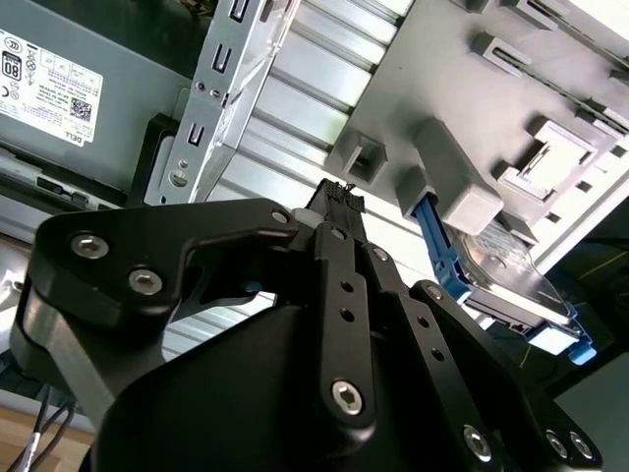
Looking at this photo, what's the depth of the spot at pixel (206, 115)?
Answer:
17.9 cm.
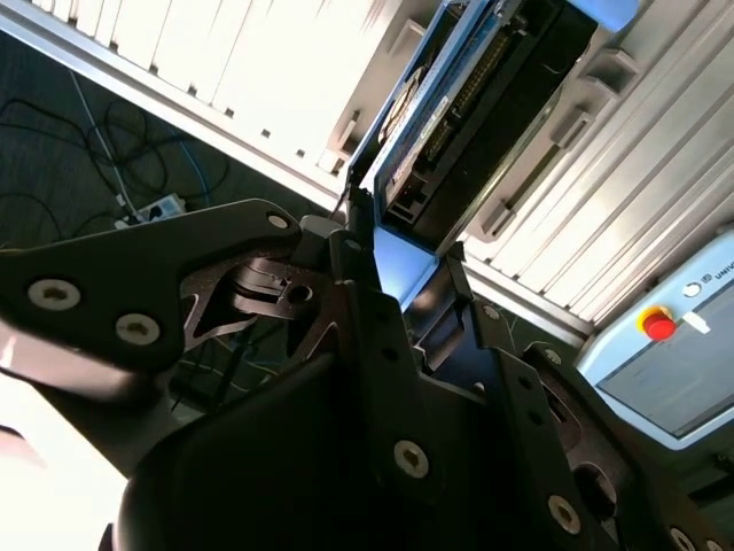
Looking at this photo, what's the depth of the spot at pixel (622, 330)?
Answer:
50.5 cm.
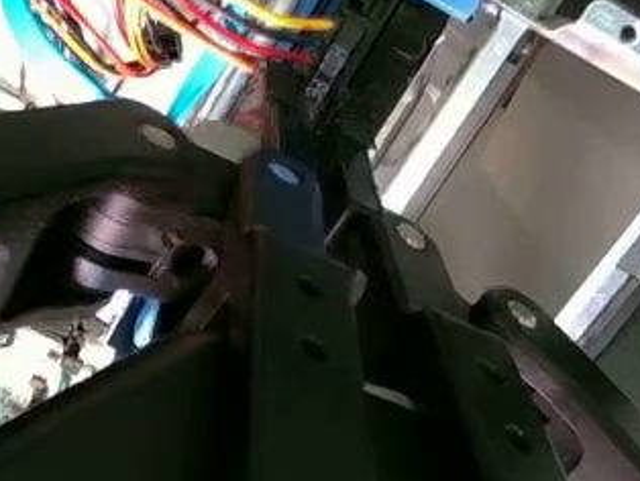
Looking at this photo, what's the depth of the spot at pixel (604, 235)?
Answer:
17.6 cm.
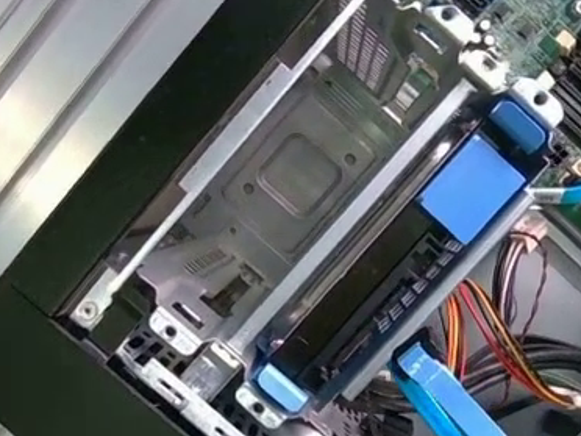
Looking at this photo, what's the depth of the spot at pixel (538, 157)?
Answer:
19.0 cm.
